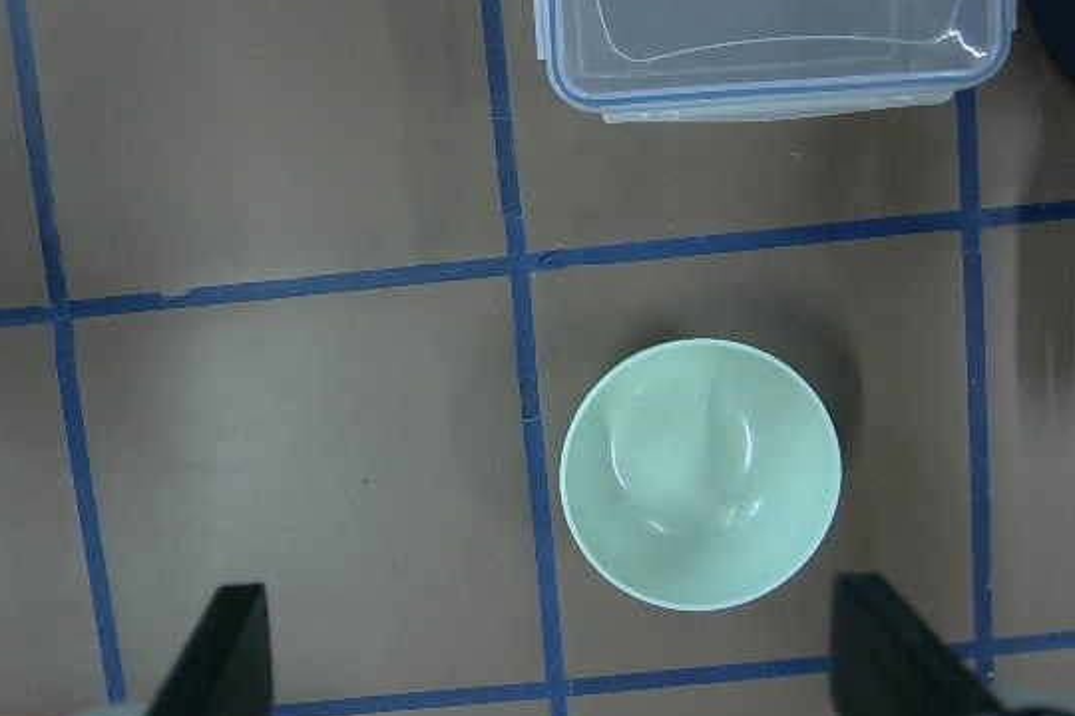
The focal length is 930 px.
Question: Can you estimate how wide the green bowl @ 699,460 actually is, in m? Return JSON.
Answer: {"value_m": 0.134}

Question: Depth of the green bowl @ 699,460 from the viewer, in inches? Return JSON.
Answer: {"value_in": 19.6}

